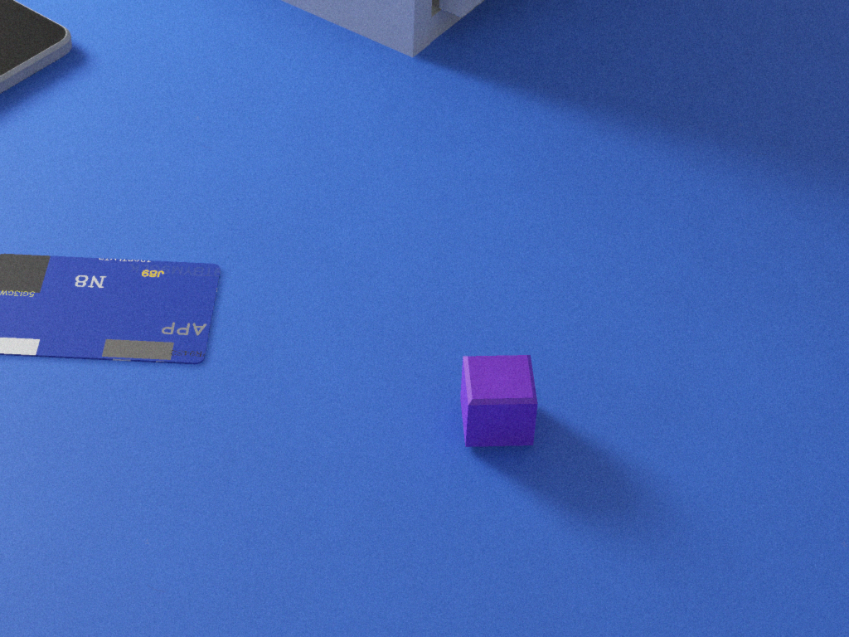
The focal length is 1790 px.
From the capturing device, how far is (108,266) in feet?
2.227

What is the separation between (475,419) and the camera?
0.606 meters

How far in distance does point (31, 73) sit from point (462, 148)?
18.9cm

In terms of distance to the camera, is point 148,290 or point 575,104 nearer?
point 148,290

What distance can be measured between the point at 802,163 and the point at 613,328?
0.438 ft

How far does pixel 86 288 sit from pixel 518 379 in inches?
6.80

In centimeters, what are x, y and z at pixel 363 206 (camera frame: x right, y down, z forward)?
(-2.4, -4.5, 71.1)

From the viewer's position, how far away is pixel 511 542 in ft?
1.926

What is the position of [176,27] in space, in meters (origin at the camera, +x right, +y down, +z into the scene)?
(-0.111, -0.130, 0.798)

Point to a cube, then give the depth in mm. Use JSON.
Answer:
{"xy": [498, 401], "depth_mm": 602}

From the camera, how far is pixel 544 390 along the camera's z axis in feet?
2.096

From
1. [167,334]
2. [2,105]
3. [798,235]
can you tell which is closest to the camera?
[167,334]

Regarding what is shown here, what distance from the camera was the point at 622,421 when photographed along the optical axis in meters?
0.629

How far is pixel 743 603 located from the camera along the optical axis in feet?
1.875

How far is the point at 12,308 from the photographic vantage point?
0.660 metres

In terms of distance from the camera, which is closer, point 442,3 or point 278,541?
point 278,541

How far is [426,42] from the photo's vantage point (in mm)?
791

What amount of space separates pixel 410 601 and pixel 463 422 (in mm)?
79
